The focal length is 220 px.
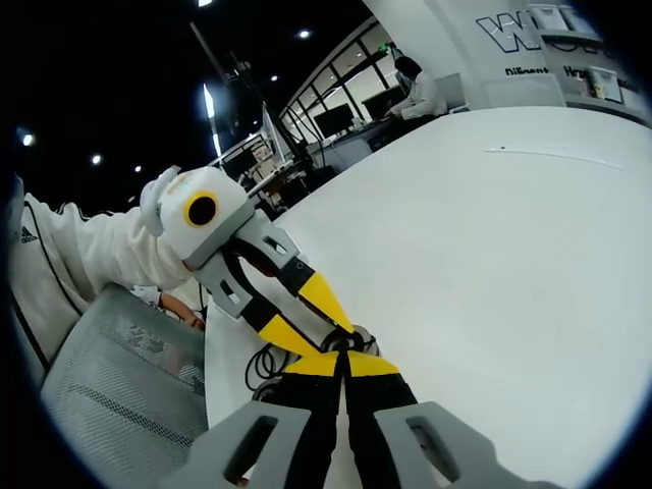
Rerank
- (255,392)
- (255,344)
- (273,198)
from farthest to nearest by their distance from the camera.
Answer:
1. (273,198)
2. (255,344)
3. (255,392)

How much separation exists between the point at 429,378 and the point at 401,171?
396mm

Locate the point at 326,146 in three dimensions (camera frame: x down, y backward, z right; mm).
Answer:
(-1278, -2427, -122)

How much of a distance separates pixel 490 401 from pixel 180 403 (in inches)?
12.12

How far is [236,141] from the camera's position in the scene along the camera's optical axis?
438.2 centimetres

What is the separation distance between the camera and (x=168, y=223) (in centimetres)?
12.0

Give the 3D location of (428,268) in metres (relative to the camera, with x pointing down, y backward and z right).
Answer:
(0.016, -0.177, 0.080)

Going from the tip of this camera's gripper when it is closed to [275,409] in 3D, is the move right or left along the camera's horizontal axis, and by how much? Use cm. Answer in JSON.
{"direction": "left", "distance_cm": 2.3}

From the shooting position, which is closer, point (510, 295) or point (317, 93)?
point (510, 295)

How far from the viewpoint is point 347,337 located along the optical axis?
13.8cm

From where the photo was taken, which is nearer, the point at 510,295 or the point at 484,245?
the point at 510,295

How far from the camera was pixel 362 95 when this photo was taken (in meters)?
3.217

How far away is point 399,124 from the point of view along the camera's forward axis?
192.1cm

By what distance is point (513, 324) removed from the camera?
0.095m

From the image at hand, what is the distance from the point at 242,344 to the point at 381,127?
2.212 metres

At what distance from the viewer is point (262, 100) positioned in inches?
23.58

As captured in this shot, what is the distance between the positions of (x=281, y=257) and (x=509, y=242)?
0.191 metres

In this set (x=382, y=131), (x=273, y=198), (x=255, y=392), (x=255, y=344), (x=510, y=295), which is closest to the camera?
(x=510, y=295)

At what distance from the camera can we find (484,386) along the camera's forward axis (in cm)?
8.0

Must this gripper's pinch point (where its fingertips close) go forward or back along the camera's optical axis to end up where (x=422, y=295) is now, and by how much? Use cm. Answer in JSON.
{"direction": "forward", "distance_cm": 3.2}

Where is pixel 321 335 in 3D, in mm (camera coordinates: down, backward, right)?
(74, -178, -13)

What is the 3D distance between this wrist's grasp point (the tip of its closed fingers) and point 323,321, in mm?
67

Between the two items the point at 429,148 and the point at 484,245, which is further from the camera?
the point at 429,148

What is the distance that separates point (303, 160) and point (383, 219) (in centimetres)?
59.3

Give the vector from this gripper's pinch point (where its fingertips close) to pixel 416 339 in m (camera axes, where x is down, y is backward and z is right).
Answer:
(-0.001, -0.006, 0.050)

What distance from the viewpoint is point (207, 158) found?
4.269 meters

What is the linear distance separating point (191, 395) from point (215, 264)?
0.199 metres
